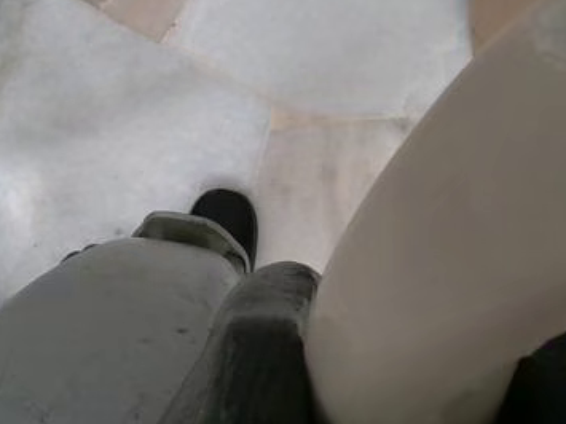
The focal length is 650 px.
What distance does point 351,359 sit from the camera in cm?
6.2

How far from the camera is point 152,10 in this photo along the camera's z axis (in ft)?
2.062

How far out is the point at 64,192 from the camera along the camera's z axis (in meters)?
0.645

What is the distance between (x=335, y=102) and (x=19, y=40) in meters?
0.317

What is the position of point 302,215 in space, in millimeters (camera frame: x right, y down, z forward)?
(19, 4, 641)

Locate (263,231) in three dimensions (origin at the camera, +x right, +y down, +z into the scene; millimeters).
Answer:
(-20, 20, 644)

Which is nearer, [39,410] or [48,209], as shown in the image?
[39,410]

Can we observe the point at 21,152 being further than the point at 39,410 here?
Yes

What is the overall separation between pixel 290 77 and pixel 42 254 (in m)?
0.309

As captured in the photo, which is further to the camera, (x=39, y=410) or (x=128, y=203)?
(x=128, y=203)

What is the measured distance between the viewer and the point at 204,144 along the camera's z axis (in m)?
0.638

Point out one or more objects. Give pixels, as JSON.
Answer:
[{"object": "curved beige handle", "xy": [558, 168]}, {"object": "grey dustpan", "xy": [2, 423]}]

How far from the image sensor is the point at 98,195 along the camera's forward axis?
64.4cm

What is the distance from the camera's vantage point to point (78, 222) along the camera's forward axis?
0.647 m

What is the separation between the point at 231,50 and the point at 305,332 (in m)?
0.590

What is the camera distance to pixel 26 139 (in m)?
0.641

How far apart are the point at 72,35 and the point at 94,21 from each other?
0.026 metres

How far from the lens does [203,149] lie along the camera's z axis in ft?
2.094
